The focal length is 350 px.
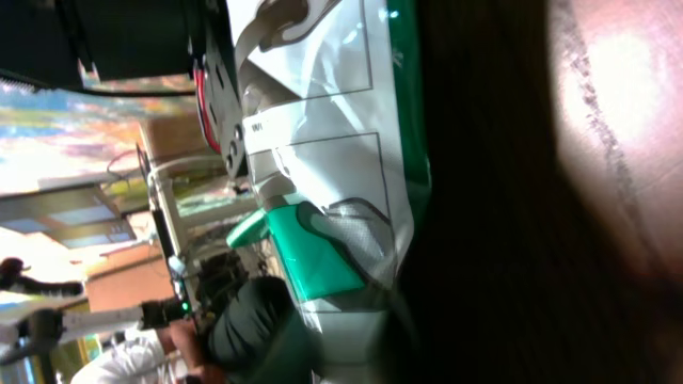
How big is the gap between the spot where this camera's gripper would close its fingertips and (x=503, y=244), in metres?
0.050

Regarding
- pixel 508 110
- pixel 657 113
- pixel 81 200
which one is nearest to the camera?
pixel 657 113

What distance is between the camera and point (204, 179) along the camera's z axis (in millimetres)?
1315

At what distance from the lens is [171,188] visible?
1267 mm

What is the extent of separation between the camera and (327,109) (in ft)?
0.293

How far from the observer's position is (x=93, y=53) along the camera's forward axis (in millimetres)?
183

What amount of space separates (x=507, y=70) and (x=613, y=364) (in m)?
0.073

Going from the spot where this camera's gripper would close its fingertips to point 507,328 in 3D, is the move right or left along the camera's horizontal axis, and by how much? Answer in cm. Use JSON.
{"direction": "right", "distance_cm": 5.1}

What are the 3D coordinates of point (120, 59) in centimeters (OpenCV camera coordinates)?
(-12.1, -7.3, 19.0)

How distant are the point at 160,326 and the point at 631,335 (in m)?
1.260

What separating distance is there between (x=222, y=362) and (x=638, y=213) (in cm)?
115.0

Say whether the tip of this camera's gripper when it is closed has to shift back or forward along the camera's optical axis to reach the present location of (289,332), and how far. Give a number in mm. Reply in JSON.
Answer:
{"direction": "back", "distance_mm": 25}

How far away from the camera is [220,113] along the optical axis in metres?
0.205

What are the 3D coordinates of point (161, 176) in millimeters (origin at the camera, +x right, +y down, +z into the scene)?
(-636, -50, 1240)

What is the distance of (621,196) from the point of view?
2.75 inches

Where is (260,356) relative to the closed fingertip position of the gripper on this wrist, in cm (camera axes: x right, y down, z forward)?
(-21.9, 43.7, 88.2)

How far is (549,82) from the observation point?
0.248 ft

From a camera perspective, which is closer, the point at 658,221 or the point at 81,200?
the point at 658,221

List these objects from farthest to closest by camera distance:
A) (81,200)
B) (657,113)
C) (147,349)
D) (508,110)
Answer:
(81,200)
(147,349)
(508,110)
(657,113)

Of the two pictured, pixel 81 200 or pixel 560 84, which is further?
pixel 81 200

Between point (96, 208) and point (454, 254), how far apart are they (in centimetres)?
154.4

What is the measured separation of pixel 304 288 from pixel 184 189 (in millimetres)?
1339

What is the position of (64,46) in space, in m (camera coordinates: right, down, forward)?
(-0.140, -0.074, 0.176)

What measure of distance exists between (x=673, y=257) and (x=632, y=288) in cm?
1.1

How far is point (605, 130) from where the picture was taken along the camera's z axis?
0.227 ft

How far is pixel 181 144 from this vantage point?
4.184ft
